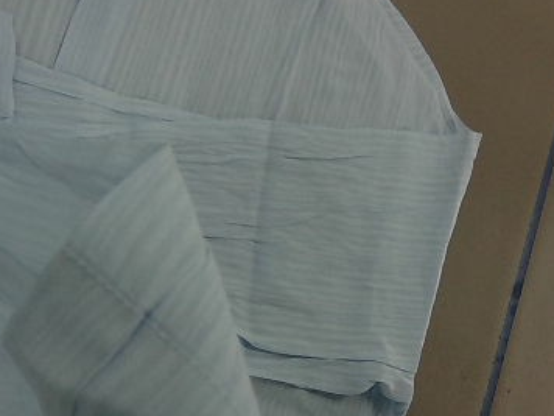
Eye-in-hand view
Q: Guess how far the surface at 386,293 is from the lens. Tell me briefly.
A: From the lens, the surface at 386,293 is about 46.7 centimetres away.
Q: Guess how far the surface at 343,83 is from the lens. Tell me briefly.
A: From the lens, the surface at 343,83 is about 45.8 centimetres away.
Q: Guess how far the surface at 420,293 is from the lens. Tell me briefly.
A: From the lens, the surface at 420,293 is about 48.2 centimetres away.
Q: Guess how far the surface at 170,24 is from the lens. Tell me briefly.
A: From the lens, the surface at 170,24 is about 38.0 centimetres away.
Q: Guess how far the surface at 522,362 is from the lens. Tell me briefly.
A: From the lens, the surface at 522,362 is about 57.6 centimetres away.
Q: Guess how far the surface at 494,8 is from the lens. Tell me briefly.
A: From the lens, the surface at 494,8 is about 55.6 centimetres away.
